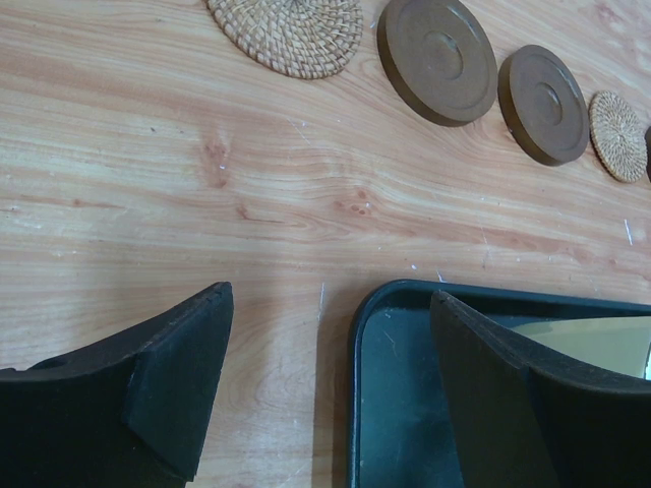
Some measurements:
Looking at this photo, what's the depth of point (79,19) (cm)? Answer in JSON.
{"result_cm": 19.3}
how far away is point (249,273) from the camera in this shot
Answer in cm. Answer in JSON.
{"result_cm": 21.1}
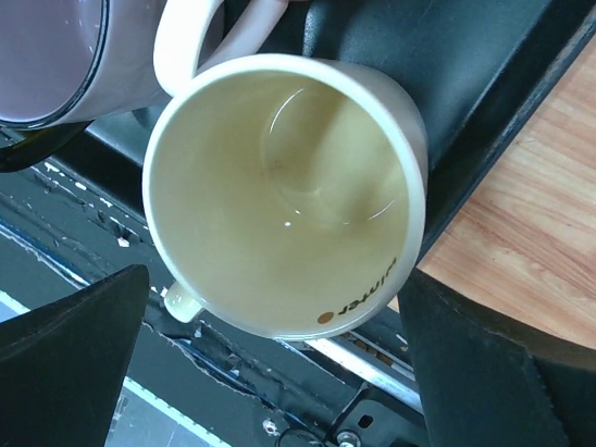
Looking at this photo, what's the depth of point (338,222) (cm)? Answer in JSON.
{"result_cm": 20.2}
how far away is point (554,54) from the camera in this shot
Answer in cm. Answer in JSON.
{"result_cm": 14.5}
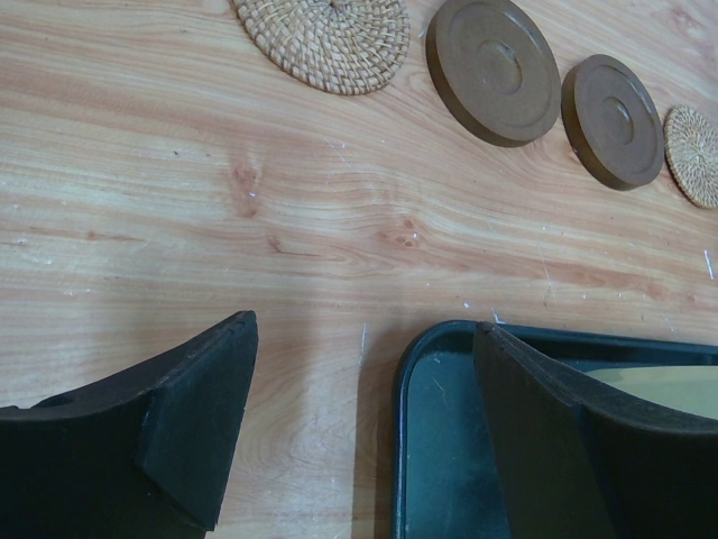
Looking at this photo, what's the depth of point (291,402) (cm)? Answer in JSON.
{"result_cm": 20.2}
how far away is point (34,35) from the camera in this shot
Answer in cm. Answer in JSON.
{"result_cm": 18.1}
